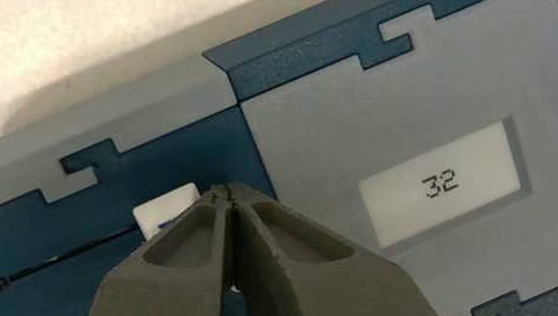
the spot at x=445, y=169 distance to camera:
0.17 m
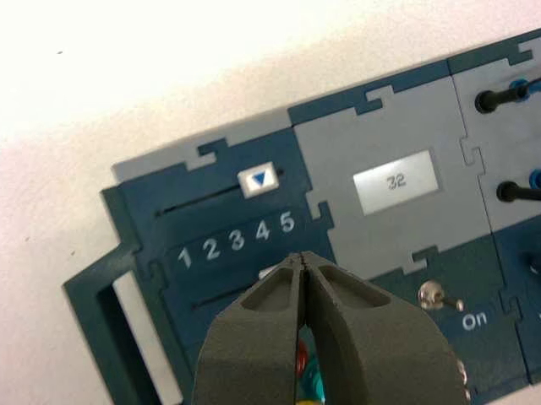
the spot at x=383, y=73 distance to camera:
0.30 m
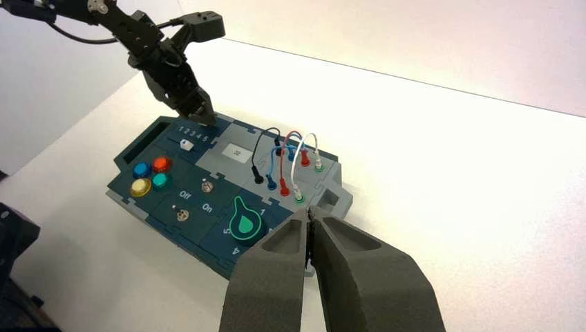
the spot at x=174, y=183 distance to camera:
0.45 m
